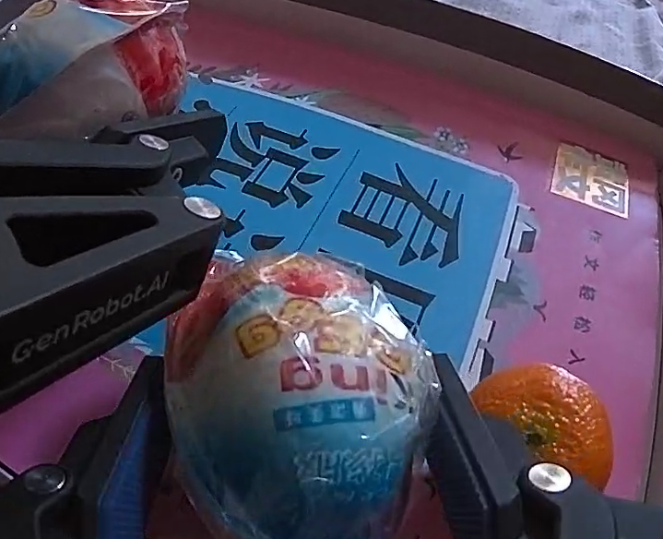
The distance from the camera to the spot at (658, 473) is 5.2 inches.
The spot at (601, 424) sits 4.3 inches from the camera.
The estimated depth of the pink book @ (582, 317) from the camera is 6.5 inches.
The camera depth at the orange @ (550, 418) is 4.3 inches.
Of the spot at (479, 46) and the spot at (302, 278), the more distant from the viewpoint is the spot at (479, 46).
The depth of the spot at (513, 148) is 8.2 inches.
The spot at (552, 408) is at a depth of 4.3 inches.
